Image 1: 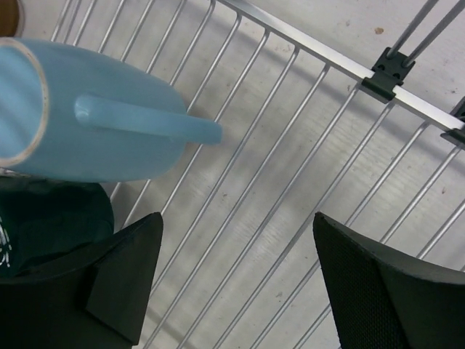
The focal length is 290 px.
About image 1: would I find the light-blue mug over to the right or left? Left
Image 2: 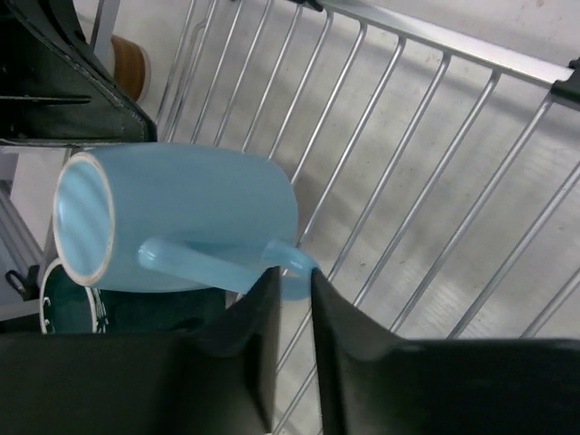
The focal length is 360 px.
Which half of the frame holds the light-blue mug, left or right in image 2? Left
